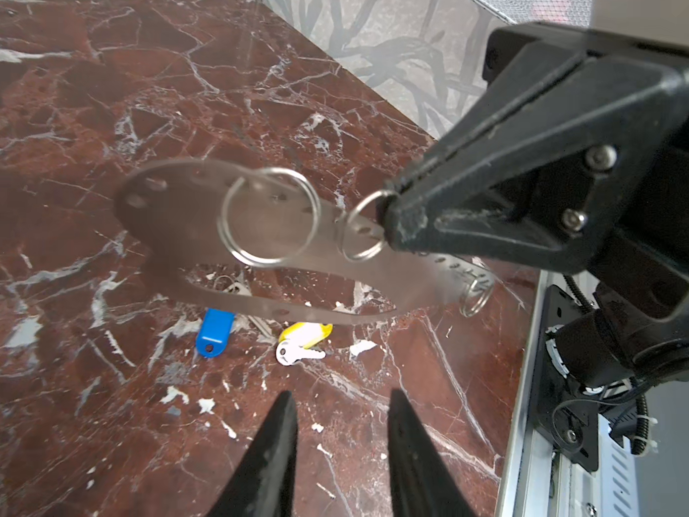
### which way sideways does the yellow tag need to go in the picture to line up with the gripper?
right

### Tell me: right or left, which direction moves the gripper away from the blue key?
right

### Moving the gripper 22 cm ahead, are its fingertips left short of the yellow tag? (yes/no)
no

### Hey, if I nudge the gripper 30 cm forward, are the fingertips going to end up short of the blue key? (yes/no)
no

